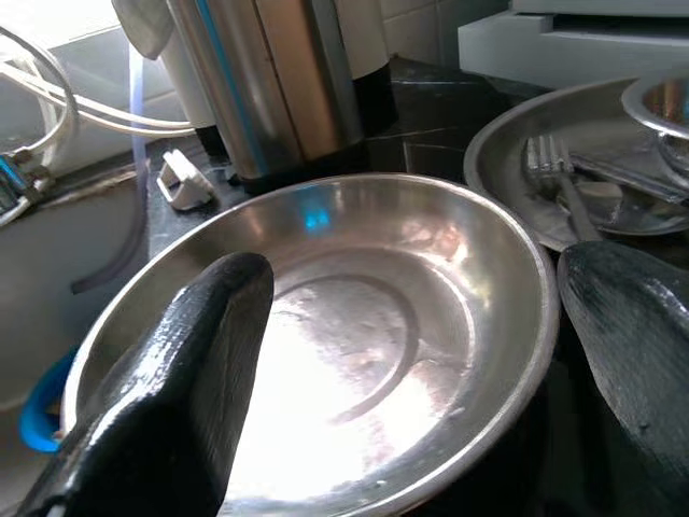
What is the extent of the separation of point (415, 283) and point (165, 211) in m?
0.20

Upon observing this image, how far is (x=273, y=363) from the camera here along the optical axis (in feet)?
0.61

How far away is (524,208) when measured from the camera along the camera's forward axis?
211 mm

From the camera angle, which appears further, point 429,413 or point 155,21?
point 155,21

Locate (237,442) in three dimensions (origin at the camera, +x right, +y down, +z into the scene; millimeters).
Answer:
(-19, 34, 78)

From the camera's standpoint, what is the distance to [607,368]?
8.1cm

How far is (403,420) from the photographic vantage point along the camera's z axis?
0.485ft

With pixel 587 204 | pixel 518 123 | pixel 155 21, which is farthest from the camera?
pixel 155 21

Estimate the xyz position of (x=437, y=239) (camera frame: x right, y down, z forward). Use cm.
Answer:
(4.4, -0.6, 19.6)

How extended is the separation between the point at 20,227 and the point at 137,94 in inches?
7.17

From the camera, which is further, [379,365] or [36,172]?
[36,172]

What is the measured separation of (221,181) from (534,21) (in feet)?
1.02

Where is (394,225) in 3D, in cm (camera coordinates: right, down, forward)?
(2.6, -1.4, 21.1)

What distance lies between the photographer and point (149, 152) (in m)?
0.41

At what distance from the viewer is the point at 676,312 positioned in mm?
64

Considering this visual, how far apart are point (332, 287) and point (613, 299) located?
5.84 inches

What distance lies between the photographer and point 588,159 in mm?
222

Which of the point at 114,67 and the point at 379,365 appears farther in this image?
the point at 114,67

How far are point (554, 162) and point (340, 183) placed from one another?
118mm

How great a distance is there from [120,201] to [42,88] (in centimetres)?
12.4

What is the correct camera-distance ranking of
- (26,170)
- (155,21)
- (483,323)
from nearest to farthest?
(483,323) → (155,21) → (26,170)

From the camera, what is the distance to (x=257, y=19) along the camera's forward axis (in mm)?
263

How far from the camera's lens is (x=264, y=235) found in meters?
0.23
